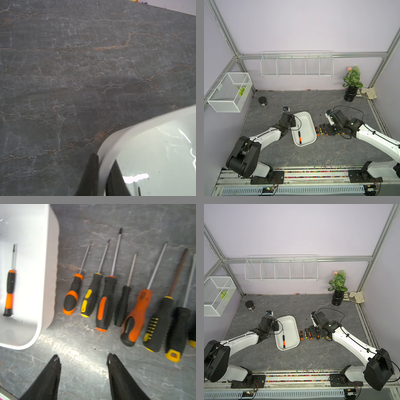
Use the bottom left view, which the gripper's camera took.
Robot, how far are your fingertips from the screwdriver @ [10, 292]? approximately 0.226 meters
